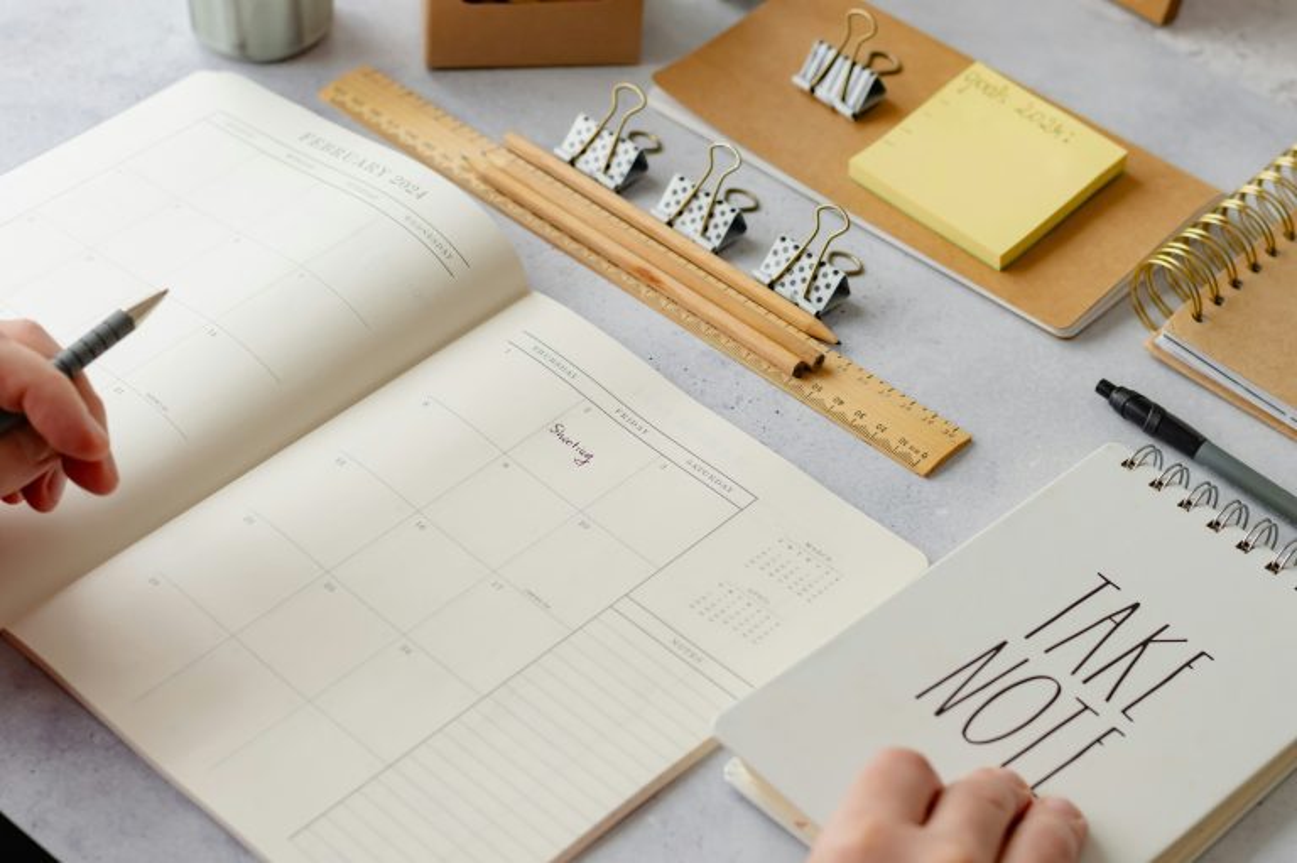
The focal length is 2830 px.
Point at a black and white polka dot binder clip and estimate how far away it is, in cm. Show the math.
Pixel: (846, 70)
Opposite edges: (823, 102), (877, 22)
Size in the image = √((877 - 823)² + (102 - 22)²) = 97 px
Physical size ≈ 3.8 cm
Depth = focal length × physical size / size in the image = 2830 × 3.8 / 97 = 110.9 cm
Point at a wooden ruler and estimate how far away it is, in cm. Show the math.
Pixel: (816, 390)
Opposite edges: (335, 81), (948, 456)
Size in the image = √((948 - 335)² + (456 - 81)²) = 719 px
Physical size ≈ 26.3 cm
Depth = focal length × physical size / size in the image = 2830 × 26.3 / 719 = 103.5 cm
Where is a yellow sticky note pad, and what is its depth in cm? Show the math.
Pixel: (988, 164)
Opposite edges: (850, 164), (1123, 168)
Size in the image = √((1123 - 850)² + (168 - 164)²) = 273 px
Physical size ≈ 10.6 cm
Depth = focal length × physical size / size in the image = 2830 × 10.6 / 273 = 109.9 cm
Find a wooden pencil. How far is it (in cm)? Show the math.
Pixel: (667, 237)
Opposite edges: (505, 135), (836, 341)
Size in the image = √((836 - 505)² + (341 - 135)²) = 390 px
Physical size ≈ 14.7 cm
Depth = focal length × physical size / size in the image = 2830 × 14.7 / 390 = 106.7 cm
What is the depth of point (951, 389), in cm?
103.5
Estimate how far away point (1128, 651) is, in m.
0.926
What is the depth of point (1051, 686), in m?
0.916
